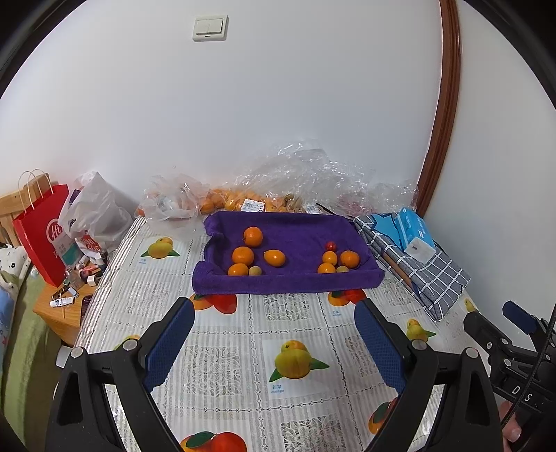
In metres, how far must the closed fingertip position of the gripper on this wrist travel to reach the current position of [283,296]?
0.25

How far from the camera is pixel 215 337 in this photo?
28.7 cm

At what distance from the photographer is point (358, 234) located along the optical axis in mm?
488

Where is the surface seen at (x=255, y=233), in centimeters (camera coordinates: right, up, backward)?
(-3.9, 1.6, -44.1)

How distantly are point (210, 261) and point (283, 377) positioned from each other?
0.736ft

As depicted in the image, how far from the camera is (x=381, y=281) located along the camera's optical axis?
419mm

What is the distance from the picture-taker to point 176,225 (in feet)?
1.59

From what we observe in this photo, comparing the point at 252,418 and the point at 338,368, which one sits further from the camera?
the point at 338,368

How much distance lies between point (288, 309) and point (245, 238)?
0.17 metres

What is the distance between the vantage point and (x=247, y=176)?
0.59 m

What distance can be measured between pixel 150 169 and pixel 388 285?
0.72m

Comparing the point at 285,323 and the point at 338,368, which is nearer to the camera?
the point at 338,368

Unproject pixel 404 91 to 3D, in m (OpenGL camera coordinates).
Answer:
(0.429, 0.496, -0.478)

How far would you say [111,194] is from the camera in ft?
1.52

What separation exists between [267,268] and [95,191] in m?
0.49

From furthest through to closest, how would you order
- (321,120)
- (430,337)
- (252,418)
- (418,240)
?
1. (321,120)
2. (418,240)
3. (430,337)
4. (252,418)

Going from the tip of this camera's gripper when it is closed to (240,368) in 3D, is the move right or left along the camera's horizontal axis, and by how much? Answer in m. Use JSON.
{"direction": "left", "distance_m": 0.047}

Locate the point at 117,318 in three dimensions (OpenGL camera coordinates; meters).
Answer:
(-0.263, -0.129, -0.269)

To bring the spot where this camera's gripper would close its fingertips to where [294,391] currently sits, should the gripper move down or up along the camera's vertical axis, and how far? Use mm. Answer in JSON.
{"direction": "down", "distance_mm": 165}

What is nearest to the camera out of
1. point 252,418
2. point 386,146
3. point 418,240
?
point 252,418

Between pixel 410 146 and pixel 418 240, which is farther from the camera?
pixel 410 146

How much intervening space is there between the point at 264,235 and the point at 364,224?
0.816 feet

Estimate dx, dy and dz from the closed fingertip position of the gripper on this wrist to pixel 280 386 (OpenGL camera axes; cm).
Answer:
(0.8, -15.9, -10.8)

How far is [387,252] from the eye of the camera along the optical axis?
1.458 ft

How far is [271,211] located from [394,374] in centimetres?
50.3

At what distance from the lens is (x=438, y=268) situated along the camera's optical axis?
450mm

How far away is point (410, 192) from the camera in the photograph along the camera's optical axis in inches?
27.07
